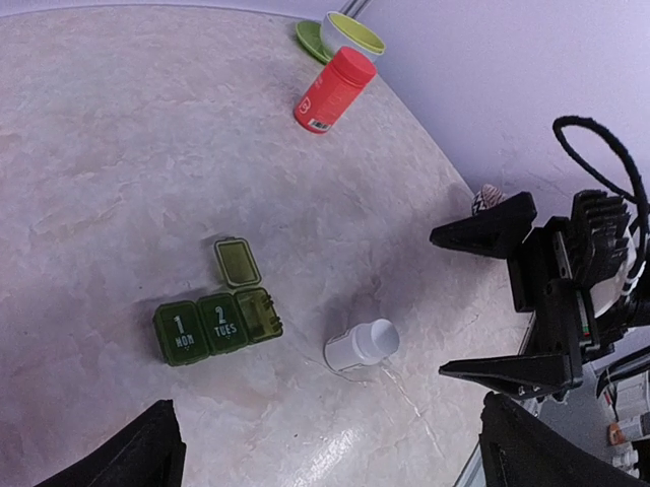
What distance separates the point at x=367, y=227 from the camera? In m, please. 0.401
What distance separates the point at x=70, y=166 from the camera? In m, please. 0.236
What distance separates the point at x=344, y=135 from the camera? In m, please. 0.474
